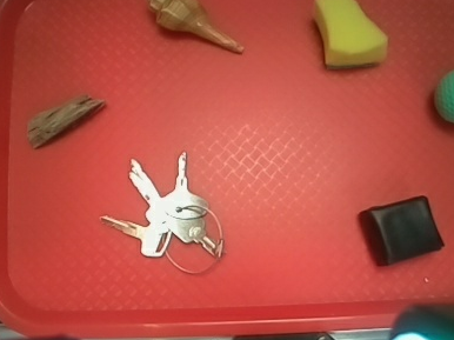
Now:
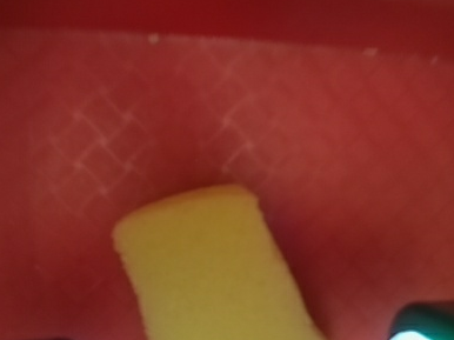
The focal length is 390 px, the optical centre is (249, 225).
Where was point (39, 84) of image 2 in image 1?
out of view
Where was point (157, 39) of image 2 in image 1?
out of view
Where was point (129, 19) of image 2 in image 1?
out of view
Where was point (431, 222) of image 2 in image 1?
[403, 23]
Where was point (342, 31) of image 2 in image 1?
out of view
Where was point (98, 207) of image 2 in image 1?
[298, 21]
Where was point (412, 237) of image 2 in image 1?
[398, 27]
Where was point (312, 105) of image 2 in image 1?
out of view
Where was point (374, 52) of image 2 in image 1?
out of view
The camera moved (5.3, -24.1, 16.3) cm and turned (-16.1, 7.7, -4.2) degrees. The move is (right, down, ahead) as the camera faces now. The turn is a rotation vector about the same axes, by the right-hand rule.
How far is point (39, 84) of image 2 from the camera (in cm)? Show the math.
Same point in image 1: out of view, so can't triangulate
Depth by eye ≈ 8.7 cm
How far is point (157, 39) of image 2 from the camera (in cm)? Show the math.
Same point in image 1: out of view, so can't triangulate
Depth by eye ≈ 8.9 cm
